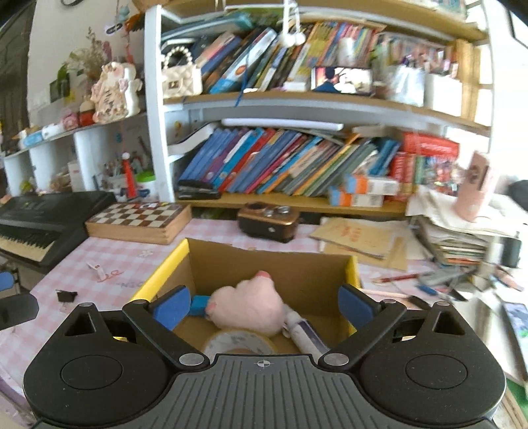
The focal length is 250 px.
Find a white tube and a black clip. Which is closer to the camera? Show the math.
White tube: at (305, 335), depth ≈ 29.1 cm
Black clip: at (66, 295), depth ≈ 35.0 cm
Compare the depths: 29.1 < 35.0
Answer: white tube
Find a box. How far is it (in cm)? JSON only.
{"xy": [264, 264], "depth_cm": 33.0}
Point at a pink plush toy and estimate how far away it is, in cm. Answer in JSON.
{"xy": [247, 309], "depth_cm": 29.2}
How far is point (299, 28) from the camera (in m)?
0.483
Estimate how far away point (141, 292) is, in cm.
24.4
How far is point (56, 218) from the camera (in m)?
0.598
